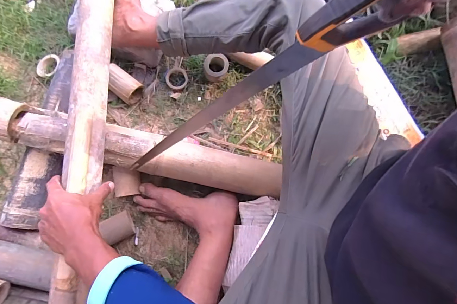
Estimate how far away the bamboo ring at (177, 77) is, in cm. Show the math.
Opposite edges: (176, 66), (176, 91)
True size ≈ 7.0 cm
Size in pixels = 91 - 66 = 25 px
Focal length ≈ 270 px
Depth = focal length * true size / size in pixels = 270 * 7.0 / 25 = 75.6 cm
